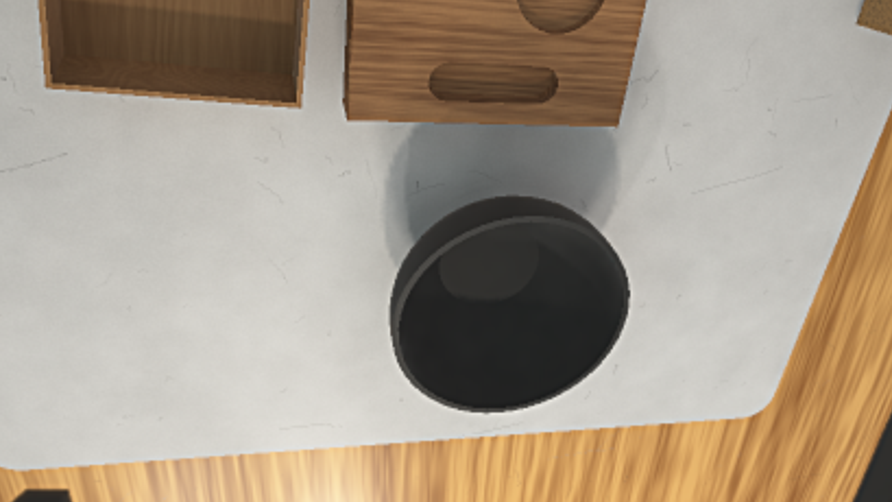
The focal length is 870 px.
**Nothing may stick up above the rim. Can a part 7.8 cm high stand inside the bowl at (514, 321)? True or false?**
False

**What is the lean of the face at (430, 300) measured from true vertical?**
51°

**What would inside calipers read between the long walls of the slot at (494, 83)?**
1.4 cm

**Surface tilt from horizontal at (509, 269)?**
0°

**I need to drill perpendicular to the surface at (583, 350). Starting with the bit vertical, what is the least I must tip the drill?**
83°

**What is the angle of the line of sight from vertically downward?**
35°

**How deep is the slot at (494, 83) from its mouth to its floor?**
0.7 cm

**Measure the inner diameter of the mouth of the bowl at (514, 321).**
8.6 cm

